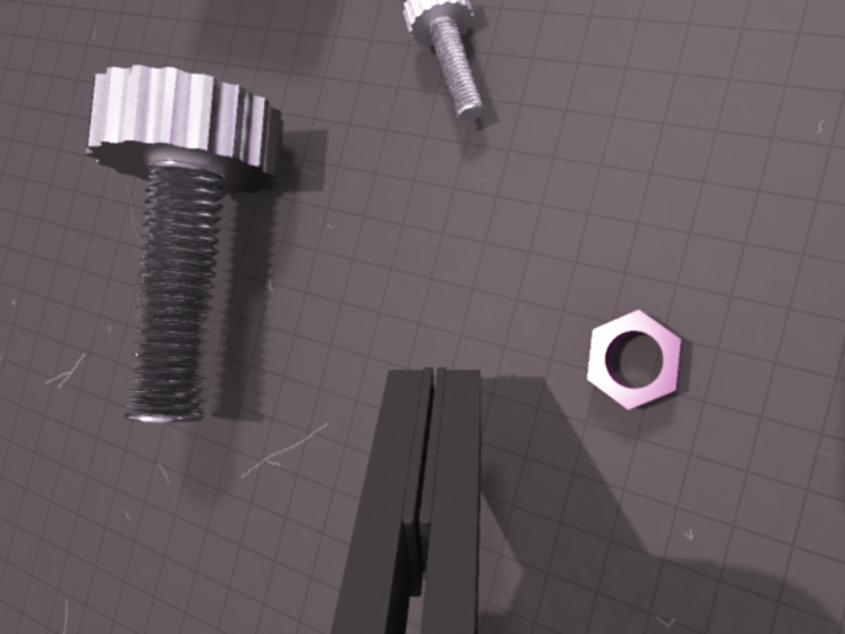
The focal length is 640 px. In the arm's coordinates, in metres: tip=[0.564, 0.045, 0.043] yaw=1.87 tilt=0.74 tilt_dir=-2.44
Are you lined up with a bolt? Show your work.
Bolt: pixel (185, 180)
Spot straight below the gripper: (477, 399)
Offset right in the picture ≈ -0.059 m
Offset up in the picture ≈ 0.046 m
Picture right, in the arm's axes = (cos(yaw), sin(yaw)) = (cos(1.87), sin(1.87)) = (-0.295, 0.956)
Picture up, in the arm's axes = (-sin(yaw), cos(yaw)) = (-0.956, -0.295)
Move = offset right × picture right + offset up × picture up = -0.059 × (-0.295, 0.956) + 0.046 × (-0.956, -0.295) = (-0.027, -0.070) m
Goal = tip + move = (0.564, 0.045) + (-0.027, -0.070) = (0.537, -0.025) m
Distance to move = √((-0.027)² + (-0.070)²) = 0.075 m
Lined up (within 0.02 m)? 0.075 ≥ 0.02, so no
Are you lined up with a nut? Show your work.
Nut: pixel (605, 352)
Spot straight below the gripper: (477, 399)
Offset right in the picture ≈ 0.028 m
Offset up in the picture ≈ 0.010 m
Picture right, in the arm's axes = (cos(yaw), sin(yaw)) = (cos(1.87), sin(1.87)) = (-0.295, 0.956)
Picture up, in the arm's axes = (-sin(yaw), cos(yaw)) = (-0.956, -0.295)
Move = offset right × picture right + offset up × picture up = 0.028 × (-0.295, 0.956) + 0.010 × (-0.956, -0.295) = (-0.018, 0.024) m
Goal = tip + move = (0.564, 0.045) + (-0.018, 0.024) = (0.546, 0.069) m
Distance to move = √((-0.018)² + 0.024²) = 0.030 m
Lined up (within 0.02 m)? 0.030 ≥ 0.02, so no
